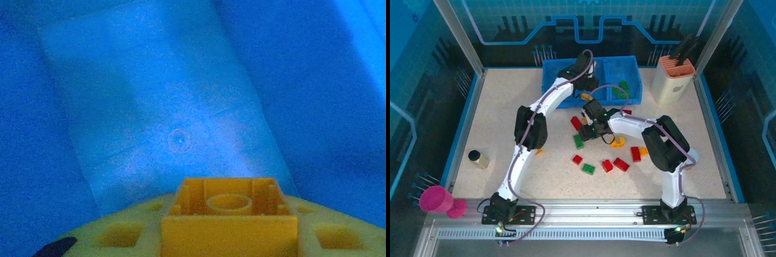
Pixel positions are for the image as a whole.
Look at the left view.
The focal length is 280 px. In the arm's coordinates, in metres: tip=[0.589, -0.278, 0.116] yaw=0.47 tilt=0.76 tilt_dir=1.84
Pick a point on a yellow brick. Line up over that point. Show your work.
Yellow brick: pixel (229, 226)
Spot straight below the gripper: (228, 209)
Offset right in the picture ≈ -0.006 m
Offset up in the picture ≈ -0.001 m
Picture right, in the arm's axes = (cos(yaw), sin(yaw)) = (cos(0.47), sin(0.47)) = (0.892, 0.453)
Picture up, in the arm's axes = (-sin(yaw), cos(yaw)) = (-0.453, 0.892)
Move = offset right × picture right + offset up × picture up = -0.006 × (0.892, 0.453) + (-0.001) × (-0.453, 0.892) = (-0.005, -0.004) m
Goal = tip + move = (0.589, -0.278) + (-0.005, -0.004) = (0.584, -0.282) m
Length of the move = √((-0.005)² + (-0.004)²) = 0.006 m
Lined up before the move (within 0.02 m)? 0.006 < 0.02, so yes
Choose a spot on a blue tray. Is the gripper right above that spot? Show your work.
Blue tray: pixel (142, 81)
Spot straight below the gripper: (228, 209)
Offset right in the picture ≈ -0.046 m
Offset up in the picture ≈ 0.077 m
Picture right, in the arm's axes = (cos(yaw), sin(yaw)) = (cos(0.47), sin(0.47)) = (0.892, 0.453)
Picture up, in the arm's axes = (-sin(yaw), cos(yaw)) = (-0.453, 0.892)
Move = offset right × picture right + offset up × picture up = -0.046 × (0.892, 0.453) + 0.077 × (-0.453, 0.892) = (-0.076, 0.048) m
Goal = tip + move = (0.589, -0.278) + (-0.076, 0.048) = (0.513, -0.230) m
Length of the move = √((-0.076)² + 0.048²) = 0.090 m
Lined up (within 0.02 m)? 0.090 ≥ 0.02, so no
